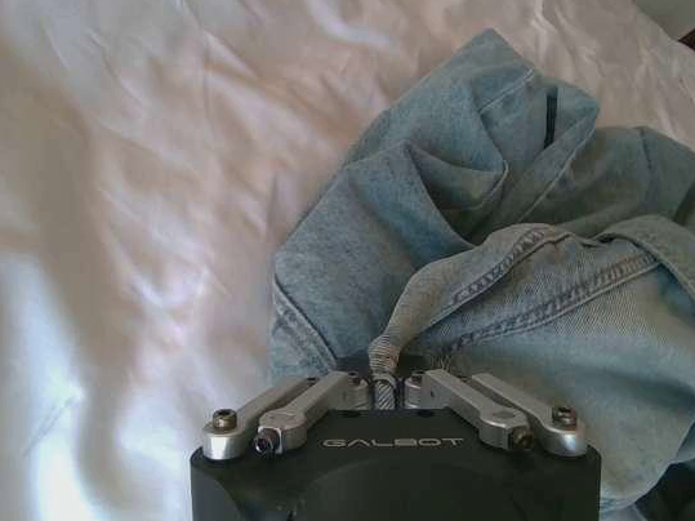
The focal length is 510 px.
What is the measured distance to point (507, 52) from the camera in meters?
0.382

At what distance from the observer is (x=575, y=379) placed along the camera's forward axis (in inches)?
10.07

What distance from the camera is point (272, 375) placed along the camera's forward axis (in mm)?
255

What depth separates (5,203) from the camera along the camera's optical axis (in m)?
0.210

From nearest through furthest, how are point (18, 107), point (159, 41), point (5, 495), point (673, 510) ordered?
point (5, 495)
point (18, 107)
point (159, 41)
point (673, 510)

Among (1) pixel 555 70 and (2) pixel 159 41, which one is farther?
(1) pixel 555 70

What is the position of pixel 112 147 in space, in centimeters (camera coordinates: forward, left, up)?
(25.4, 11.8, 5.7)

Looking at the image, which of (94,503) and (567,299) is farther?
(567,299)

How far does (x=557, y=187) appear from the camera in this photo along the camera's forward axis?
361mm

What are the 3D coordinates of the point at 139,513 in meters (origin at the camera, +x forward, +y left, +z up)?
(0.205, 0.083, -0.102)

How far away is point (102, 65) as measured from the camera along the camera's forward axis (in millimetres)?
265

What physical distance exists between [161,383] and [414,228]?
155mm

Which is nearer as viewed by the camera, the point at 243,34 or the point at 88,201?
the point at 88,201

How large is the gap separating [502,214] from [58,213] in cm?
26.8

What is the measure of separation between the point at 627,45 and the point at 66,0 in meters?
1.136

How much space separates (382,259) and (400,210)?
31mm

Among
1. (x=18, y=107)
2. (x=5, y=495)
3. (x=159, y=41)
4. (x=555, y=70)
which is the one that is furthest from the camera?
(x=555, y=70)

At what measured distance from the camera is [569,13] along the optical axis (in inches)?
33.62

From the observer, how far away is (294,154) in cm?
32.4

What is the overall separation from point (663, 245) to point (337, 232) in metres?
0.181

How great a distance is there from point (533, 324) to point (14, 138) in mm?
251

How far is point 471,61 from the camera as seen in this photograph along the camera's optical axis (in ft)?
1.186

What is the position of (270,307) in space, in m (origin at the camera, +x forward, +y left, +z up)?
(0.271, 0.041, -0.025)
